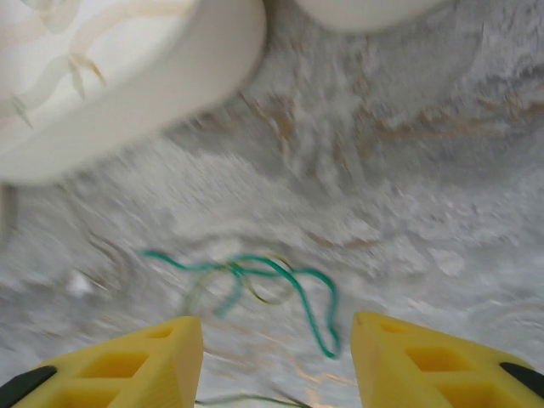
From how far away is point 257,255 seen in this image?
19.9 cm

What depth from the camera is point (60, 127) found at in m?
0.18

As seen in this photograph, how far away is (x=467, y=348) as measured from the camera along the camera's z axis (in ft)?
0.23

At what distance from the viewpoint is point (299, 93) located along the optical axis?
0.20 metres

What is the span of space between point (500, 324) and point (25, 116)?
368mm

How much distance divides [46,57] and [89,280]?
19.7cm

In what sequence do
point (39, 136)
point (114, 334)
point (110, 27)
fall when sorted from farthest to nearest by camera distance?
point (110, 27), point (114, 334), point (39, 136)

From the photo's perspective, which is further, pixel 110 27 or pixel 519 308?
pixel 110 27

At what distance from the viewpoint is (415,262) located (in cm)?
16.5

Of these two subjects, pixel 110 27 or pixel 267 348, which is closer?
pixel 267 348

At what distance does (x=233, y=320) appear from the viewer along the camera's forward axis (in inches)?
7.94

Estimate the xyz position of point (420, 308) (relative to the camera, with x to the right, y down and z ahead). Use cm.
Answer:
(7.3, 5.2, 16.3)

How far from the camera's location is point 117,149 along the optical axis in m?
0.23

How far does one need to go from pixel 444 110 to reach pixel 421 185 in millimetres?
39

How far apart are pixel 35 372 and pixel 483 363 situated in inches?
3.39

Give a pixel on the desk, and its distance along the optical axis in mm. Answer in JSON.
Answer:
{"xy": [408, 195], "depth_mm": 169}

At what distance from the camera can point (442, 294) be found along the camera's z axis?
6.28 inches

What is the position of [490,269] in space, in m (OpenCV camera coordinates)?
(0.101, 0.030, 0.153)
